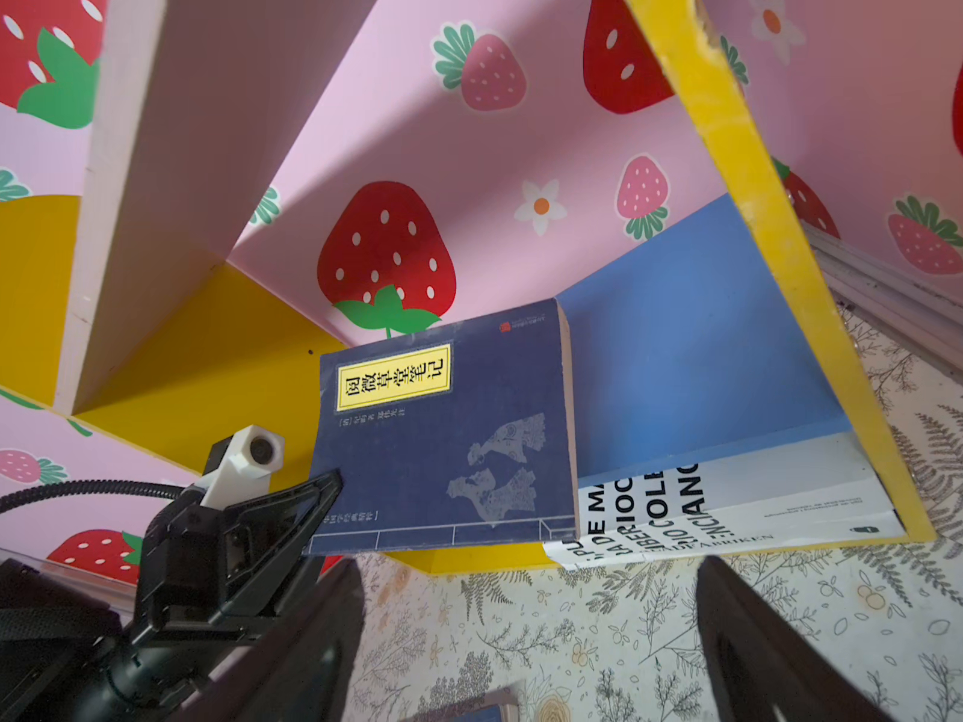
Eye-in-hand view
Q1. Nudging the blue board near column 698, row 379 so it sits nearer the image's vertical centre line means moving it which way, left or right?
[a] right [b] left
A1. b

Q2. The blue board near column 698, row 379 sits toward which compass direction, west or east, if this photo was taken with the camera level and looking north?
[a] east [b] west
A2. a

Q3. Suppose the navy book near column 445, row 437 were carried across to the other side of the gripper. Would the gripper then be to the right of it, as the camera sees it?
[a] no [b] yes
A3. a

